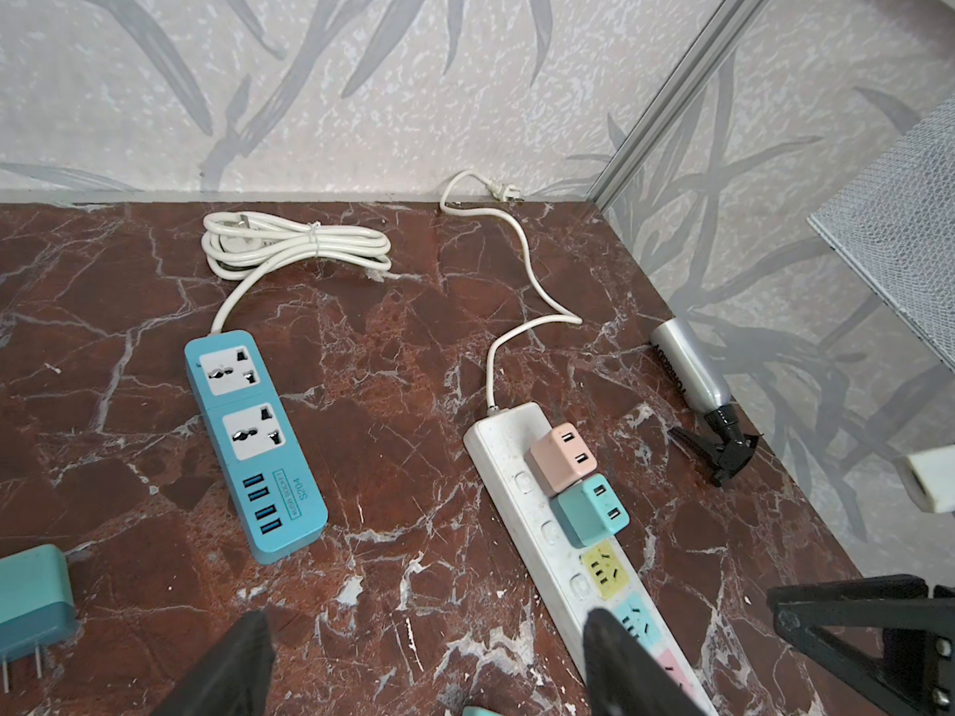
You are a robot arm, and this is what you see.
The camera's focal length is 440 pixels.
**Question:** Starting at the teal plug located at (13, 594) in the picture, which horizontal direction leads toward the white square power strip located at (588, 578), right or left?
**Answer:** right

**Question:** Would pushing the blue power strip located at (269, 476) to the right, as seen from the camera, move it toward the teal plug located at (13, 594)?
**Answer:** no

**Question:** If you ran a tape measure from the lens to each object, which of the white square power strip located at (588, 578) or the teal plug located at (13, 594) would give the larger reading?
**Answer:** the white square power strip

**Question:** If the teal plug located at (13, 594) is ranked as more distant from the camera than the beige-pink cube plug located at (562, 457), is that ranking correct or wrong?
**Answer:** wrong

**Question:** Is a rightward move in the image the correct choice for getting from the white square power strip located at (588, 578) to the blue power strip located at (269, 476)?
**Answer:** no

